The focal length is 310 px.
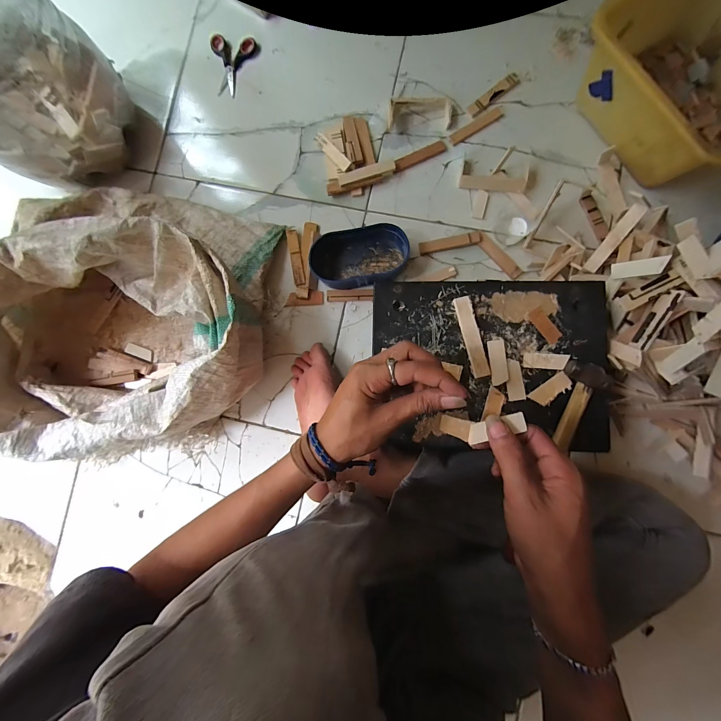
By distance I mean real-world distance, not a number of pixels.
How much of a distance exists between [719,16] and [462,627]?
0.928 m

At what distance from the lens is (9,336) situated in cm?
50.0

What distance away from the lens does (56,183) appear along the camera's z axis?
0.522m

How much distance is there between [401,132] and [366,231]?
7.29 inches

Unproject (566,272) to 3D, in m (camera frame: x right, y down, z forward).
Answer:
(0.319, -0.136, 0.479)

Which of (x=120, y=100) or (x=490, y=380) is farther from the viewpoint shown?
(x=120, y=100)

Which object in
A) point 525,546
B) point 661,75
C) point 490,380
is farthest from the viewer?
point 661,75

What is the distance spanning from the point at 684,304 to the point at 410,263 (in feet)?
1.145

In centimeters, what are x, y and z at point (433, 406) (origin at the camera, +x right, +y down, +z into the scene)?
(6.3, 4.0, 26.6)

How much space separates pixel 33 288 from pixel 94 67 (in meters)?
0.359

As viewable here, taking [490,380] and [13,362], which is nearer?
[490,380]

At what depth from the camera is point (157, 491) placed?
1.747 ft

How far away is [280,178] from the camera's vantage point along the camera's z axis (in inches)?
21.63

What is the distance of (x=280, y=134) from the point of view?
55.1cm

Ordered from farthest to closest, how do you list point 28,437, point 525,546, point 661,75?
point 661,75
point 28,437
point 525,546

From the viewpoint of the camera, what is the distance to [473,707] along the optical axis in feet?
1.133

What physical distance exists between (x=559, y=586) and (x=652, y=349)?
0.315m

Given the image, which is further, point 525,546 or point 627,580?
point 627,580

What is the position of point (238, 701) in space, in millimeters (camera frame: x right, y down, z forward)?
(-37, 104, 94)

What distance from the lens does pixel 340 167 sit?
520 millimetres

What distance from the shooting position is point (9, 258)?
382 mm

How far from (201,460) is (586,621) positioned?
0.533 m

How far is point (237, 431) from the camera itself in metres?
0.529
